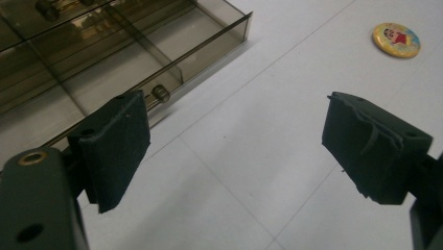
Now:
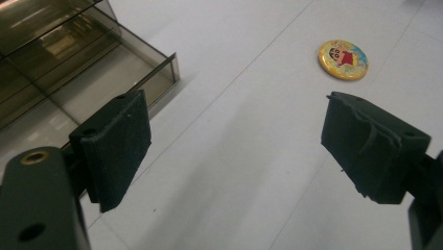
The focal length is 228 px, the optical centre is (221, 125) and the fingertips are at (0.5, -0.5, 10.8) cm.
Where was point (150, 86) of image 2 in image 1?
[218, 45]
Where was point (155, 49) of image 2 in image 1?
[234, 7]
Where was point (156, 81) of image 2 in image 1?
[225, 39]
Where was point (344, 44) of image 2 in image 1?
[398, 26]
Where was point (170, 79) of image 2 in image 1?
[239, 38]
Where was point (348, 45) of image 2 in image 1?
[402, 28]
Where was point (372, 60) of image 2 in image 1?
[424, 43]
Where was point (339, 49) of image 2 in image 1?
[393, 30]
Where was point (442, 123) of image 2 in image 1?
out of view
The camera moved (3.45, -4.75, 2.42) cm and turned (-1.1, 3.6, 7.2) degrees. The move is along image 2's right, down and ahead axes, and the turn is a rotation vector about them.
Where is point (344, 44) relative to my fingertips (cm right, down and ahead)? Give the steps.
Same point in image 1: (398, 26)
Lens distortion: small
With the camera's turn undone = (398, 26) rotated by (1.1, -3.6, -7.2) degrees = (364, 5)
Disparity in y = 5 - 44 = -39 px
Pixels from centre = 5 - 125 = -120 px
Depth = (focal length · move down - pixels from centre · move ahead) / disparity = (228 · (-4.75) - (-120) · 2.42) / (-39) = (-1083 - (-290.4)) / (-39) = -792.6 / (-39) = 20.3 cm
Right of the camera = (x - centre x) · depth / focal length = (344 - 221) · 20.3 / 228 = 11.0 cm
Down from the camera = (y - centre y) · depth / focal length = (44 - 125) · 20.3 / 228 = -7.2 cm
From the fingertips = (right, down, depth) - fingertips = (11.0, -7.2, 20.3) - (0.5, -0.5, 10.8) = (10.5, -6.7, 9.5) cm
Would the fingertips close on that exact spot? no
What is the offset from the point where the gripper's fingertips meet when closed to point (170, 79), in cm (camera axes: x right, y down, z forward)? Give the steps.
Same point in image 1: (239, 38)
Lens distortion: small
With the camera's turn undone = (239, 38) rotated by (1.1, -3.6, -7.2) degrees = (213, 32)
Disparity in y = 32 - 79 = -47 px
Pixels from centre = 32 - 125 = -93 px
Depth = (focal length · move down - pixels from centre · move ahead) / disparity = (228 · (-4.75) - (-93) · 2.42) / (-47) = (-1083 - (-225.06)) / (-47) = -857.94 / (-47) = 18.3 cm
Right of the camera = (x - centre x) · depth / focal length = (170 - 221) · 18.3 / 228 = -4.1 cm
Down from the camera = (y - centre y) · depth / focal length = (79 - 125) · 18.3 / 228 = -3.7 cm
From the fingertips = (right, down, depth) - fingertips = (-4.1, -3.7, 18.3) - (0.5, -0.5, 10.8) = (-4.6, -3.2, 7.5) cm
Would the fingertips close on that exact spot? no
